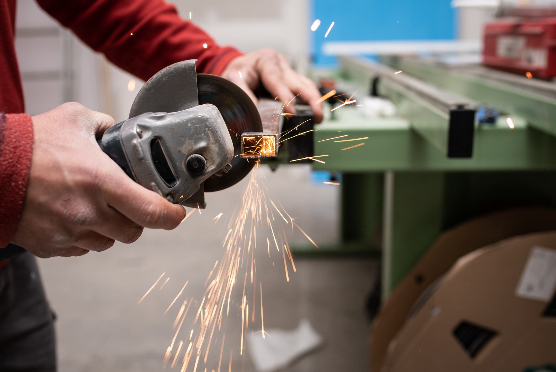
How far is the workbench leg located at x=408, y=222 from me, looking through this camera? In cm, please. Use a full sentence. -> The range from the camera to the workbench leg located at x=408, y=222 is 118.4 centimetres.
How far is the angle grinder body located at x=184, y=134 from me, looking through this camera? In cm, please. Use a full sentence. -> The range from the camera to the angle grinder body located at x=184, y=134 is 57.9 centimetres.
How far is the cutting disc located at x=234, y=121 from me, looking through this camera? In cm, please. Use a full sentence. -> The range from the camera to the cutting disc located at x=234, y=121 is 64.7 centimetres.
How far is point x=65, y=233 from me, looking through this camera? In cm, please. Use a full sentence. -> The range from the camera to point x=65, y=233 is 56.1 centimetres.
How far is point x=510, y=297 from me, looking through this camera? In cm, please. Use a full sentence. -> The range from the camera to point x=510, y=297 is 94.8 centimetres.
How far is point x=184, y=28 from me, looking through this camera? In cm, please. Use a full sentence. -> The range from the camera to point x=184, y=28 is 85.4 centimetres.
